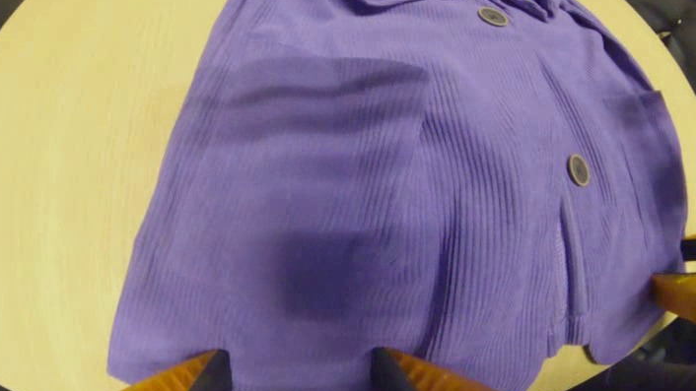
Not the pixel distance, the real one: how far is the purple ribbed cardigan at (382, 177) from the pale wooden table at (65, 147)?
(A) 0.199m (B) 0.110m
A
Estimate the camera's range to the purple ribbed cardigan at (382, 177).
(A) 0.071m (B) 0.147m (C) 0.306m
B
How far away does the pale wooden table at (65, 147) sit from the point where this was shot?
(A) 0.142m (B) 0.082m
A
how far away is pixel (362, 117) from the camera in this shot
(A) 0.407m (B) 0.154m (C) 0.250m (D) 0.095m
B
Pixel (195, 318) is how far from the camera?
(A) 0.130m (B) 0.034m (C) 0.067m (D) 0.253m
A
Which object lies further away from the lens, pixel (530, 144) or pixel (139, 255)?
(A) pixel (530, 144) (B) pixel (139, 255)
A
What's the camera depth reading for pixel (309, 332)?
(A) 0.037m (B) 0.020m (C) 0.134m (D) 0.071m
C
